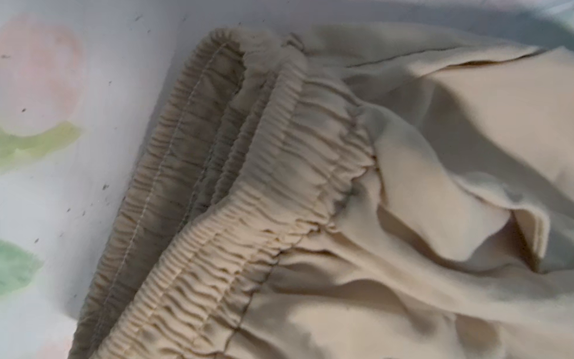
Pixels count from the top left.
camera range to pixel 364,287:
0.16 meters.
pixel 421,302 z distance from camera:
0.17 meters.
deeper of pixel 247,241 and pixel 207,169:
Pixel 207,169.
